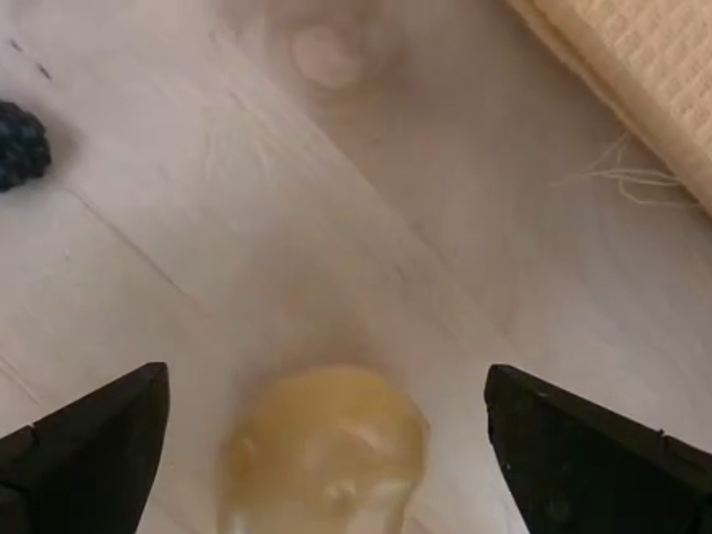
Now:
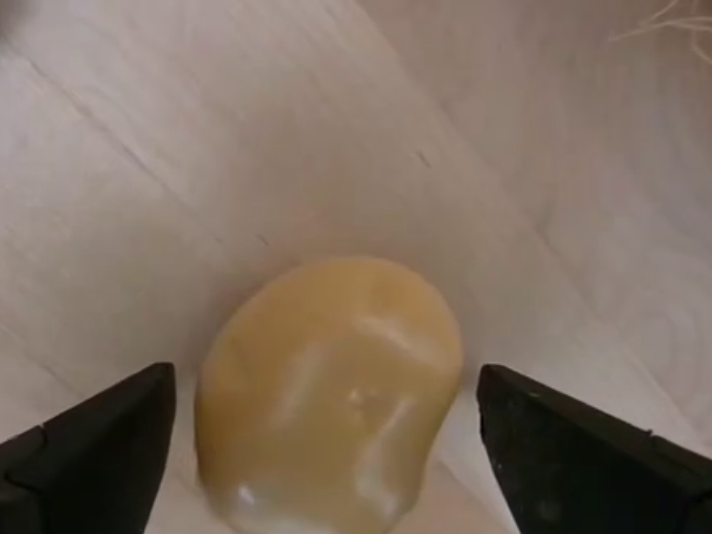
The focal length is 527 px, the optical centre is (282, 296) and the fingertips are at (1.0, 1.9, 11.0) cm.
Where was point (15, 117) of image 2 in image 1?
[66, 242]
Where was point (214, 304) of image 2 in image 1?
[230, 396]
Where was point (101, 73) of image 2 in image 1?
[136, 207]
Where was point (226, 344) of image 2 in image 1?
[238, 438]
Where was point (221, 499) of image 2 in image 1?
out of view
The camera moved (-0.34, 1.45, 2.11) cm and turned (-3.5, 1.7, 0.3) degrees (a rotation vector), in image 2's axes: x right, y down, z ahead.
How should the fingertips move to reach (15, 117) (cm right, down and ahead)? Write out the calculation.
Match in image 1: (66, 242)
Lens distortion: small
Corrected for the turn = (66, 242) rotated by (3.5, -1.7, -0.3) degrees = (45, 210)
Disparity in y = 210 - 117 = 93 px
Pixels from centre = 210 - 296 = -86 px
Depth = (focal length * move down - pixels from centre * move ahead) / disparity = (527 * 1.45 - (-86) * 2.11) / 93 = (764.15 - (-181.46)) / 93 = 945.61 / 93 = 10.2 cm
Right of the camera = (x - centre x) * depth / focal length = (15 - 282) * 10.2 / 527 = -5.2 cm
Down from the camera = (y - centre y) * depth / focal length = (117 - 296) * 10.2 / 527 = -3.5 cm
From the fingertips = (right, down, depth) - fingertips = (-5.2, -3.5, 10.2) - (1.0, 1.9, 11.0) = (-6.2, -5.4, -0.8) cm
Between the fingers? no
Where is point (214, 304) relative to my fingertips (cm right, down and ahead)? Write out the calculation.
Match in image 1: (230, 396)
Lens distortion: small
Corrected for the turn = (230, 396) rotated by (3.5, -1.7, -0.3) degrees = (215, 364)
Disparity in y = 364 - 304 = 60 px
Pixels from centre = 364 - 296 = 68 px
Depth = (focal length * move down - pixels from centre * move ahead) / disparity = (527 * 1.45 - 68 * 2.11) / 60 = (764.15 - 143.48) / 60 = 620.67 / 60 = 10.3 cm
Right of the camera = (x - centre x) * depth / focal length = (214 - 282) * 10.3 / 527 = -1.3 cm
Down from the camera = (y - centre y) * depth / focal length = (304 - 296) * 10.3 / 527 = 0.2 cm
From the fingertips = (right, down, depth) - fingertips = (-1.3, 0.2, 10.3) - (1.0, 1.9, 11.0) = (-2.3, -1.7, -0.7) cm
Between the fingers? no
